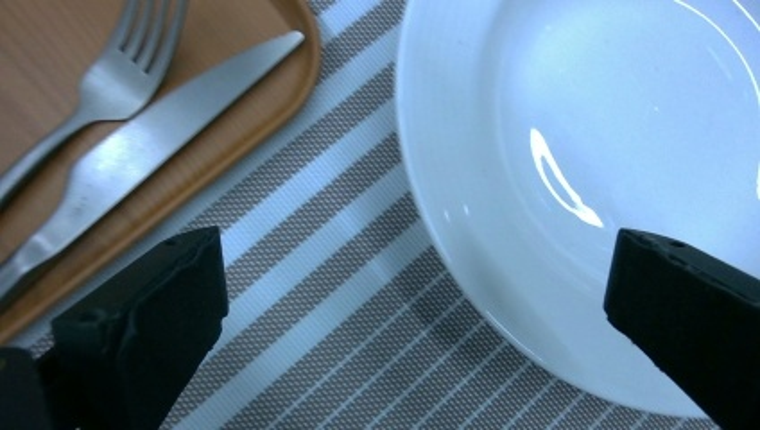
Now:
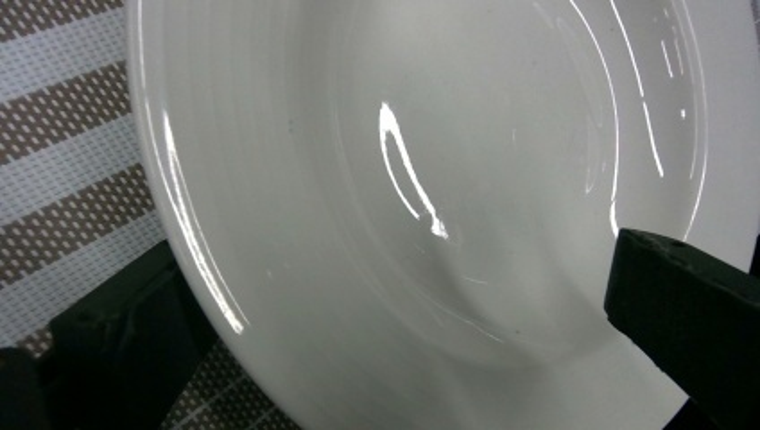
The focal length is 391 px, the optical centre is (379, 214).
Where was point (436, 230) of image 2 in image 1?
[587, 219]
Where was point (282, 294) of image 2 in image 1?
[497, 274]
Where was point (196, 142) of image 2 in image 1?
[439, 194]
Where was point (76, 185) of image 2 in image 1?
[360, 227]
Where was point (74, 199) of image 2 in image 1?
[360, 235]
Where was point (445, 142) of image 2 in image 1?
[587, 154]
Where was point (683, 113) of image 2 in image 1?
out of view
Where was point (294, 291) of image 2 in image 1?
[504, 272]
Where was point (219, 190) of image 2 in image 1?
[454, 218]
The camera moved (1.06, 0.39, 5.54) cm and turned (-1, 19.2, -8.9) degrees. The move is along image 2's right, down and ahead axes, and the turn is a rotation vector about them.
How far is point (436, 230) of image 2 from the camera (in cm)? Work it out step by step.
Match in image 1: (587, 219)
Lens distortion: small
With the camera's turn undone = (587, 219) rotated by (1, -19.2, 8.9) degrees = (438, 231)
Parallax in x = 438 − 436 = 2 px, too small to triangulate
Depth ≈ 11.8 cm
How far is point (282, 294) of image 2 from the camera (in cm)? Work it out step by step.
Match in image 1: (497, 274)
Lens distortion: small
With the camera's turn undone = (497, 274) rotated by (1, -19.2, 8.9) degrees = (353, 272)
Parallax in x = 353 − 282 = 71 px
Pixels from centre = 353 − 379 = -26 px
Depth = (focal length × move right − pixels from centre × move ahead) / parallax = (391 × 1.06 − (-26) × 5.54) / 71 = (414.46 − (-144.04)) / 71 = 558.5 / 71 = 7.9 cm
